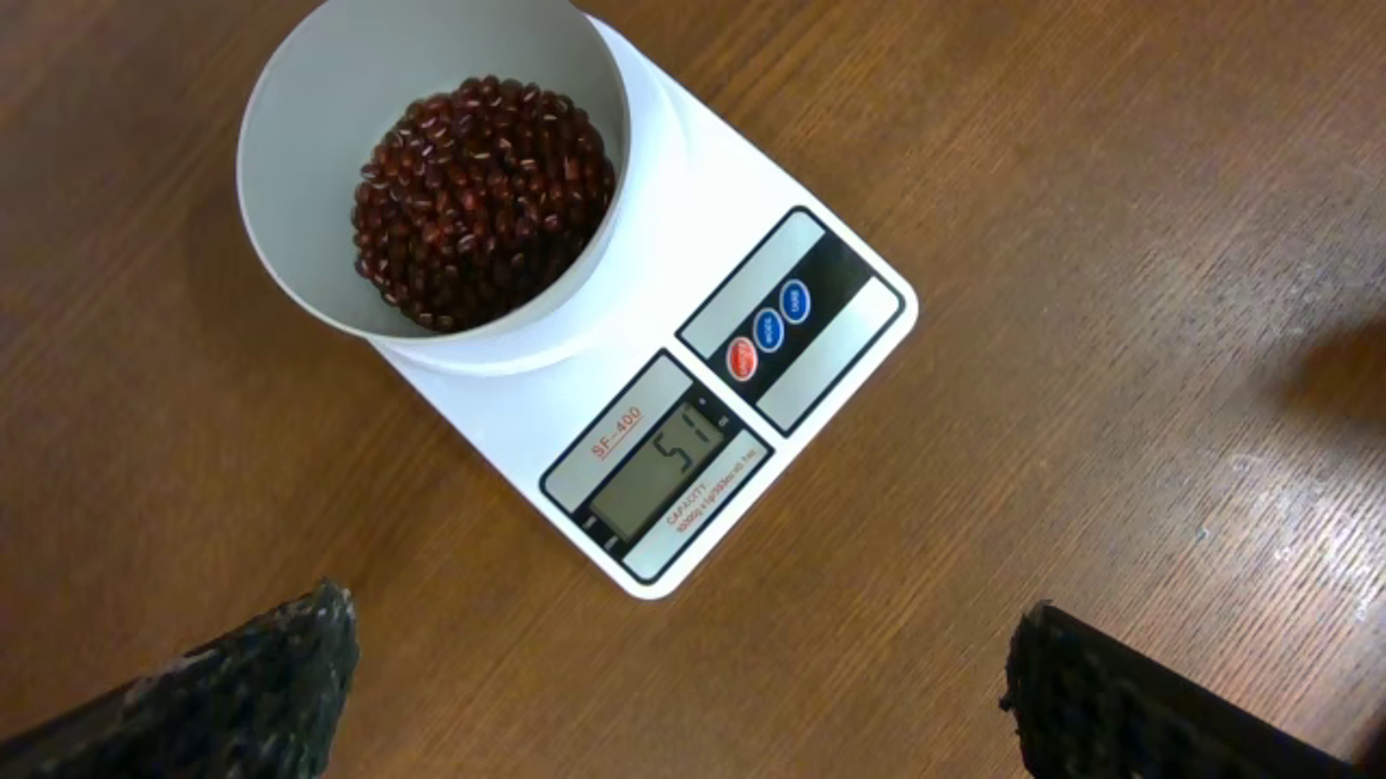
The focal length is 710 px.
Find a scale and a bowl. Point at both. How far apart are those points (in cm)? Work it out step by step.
Scale: pixel (739, 312), depth ≈ 25.7 cm
Bowl: pixel (377, 53), depth ≈ 23.1 cm
Offset across the image ≈ 14.7 cm
Depth offset = 25.7 - 23.1 = 2.6 cm
Distance = sqrt(offset across the image^2 + depth offset^2) = sqrt(14.7^2 + 2.6^2) = 14.9 cm
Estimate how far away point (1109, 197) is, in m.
0.274
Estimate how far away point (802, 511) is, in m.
0.266
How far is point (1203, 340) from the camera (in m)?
0.264
